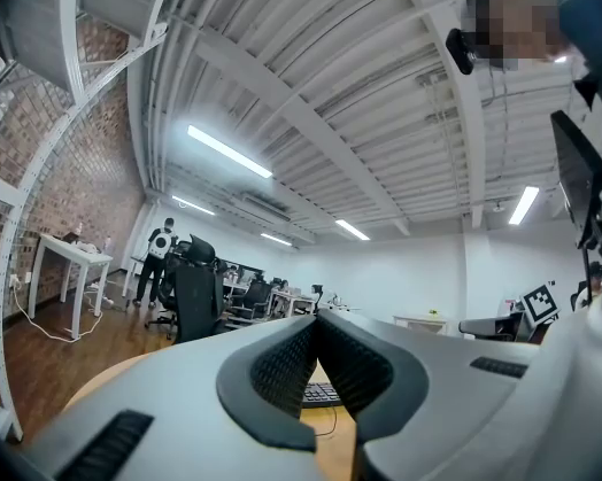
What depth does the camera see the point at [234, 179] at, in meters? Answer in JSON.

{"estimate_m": 3.249}

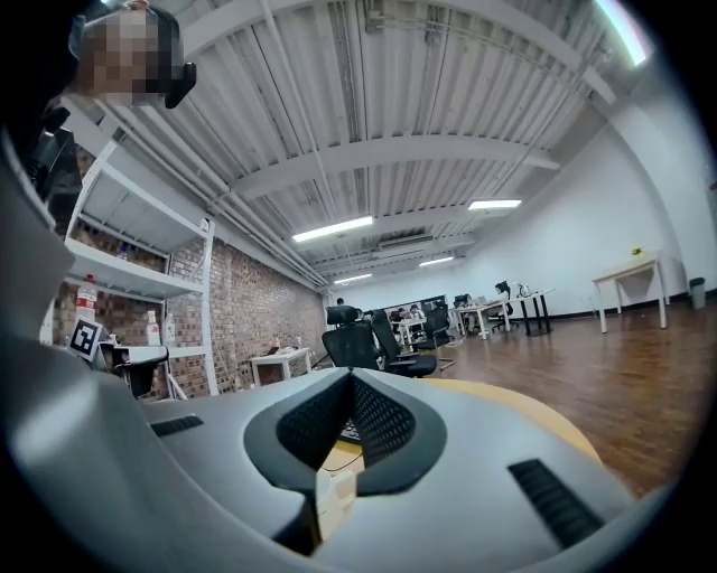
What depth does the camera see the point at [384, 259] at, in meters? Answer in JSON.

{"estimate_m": 4.241}

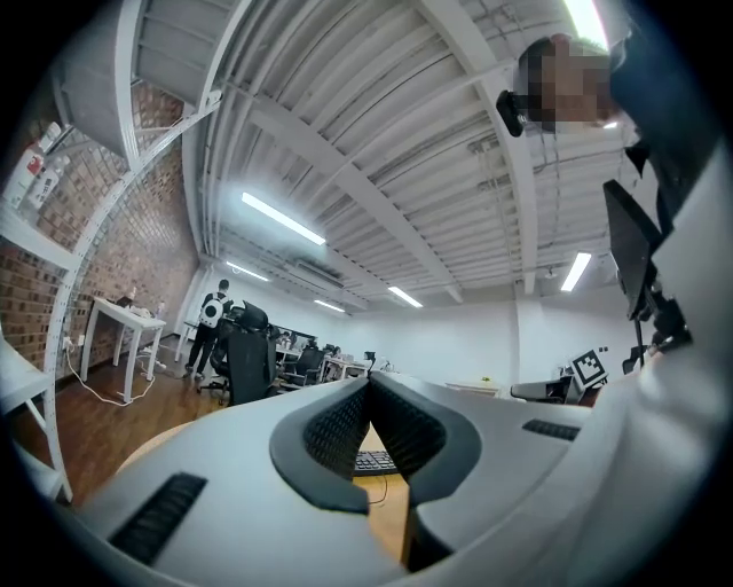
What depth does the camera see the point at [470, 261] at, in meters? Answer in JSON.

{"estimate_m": 2.802}

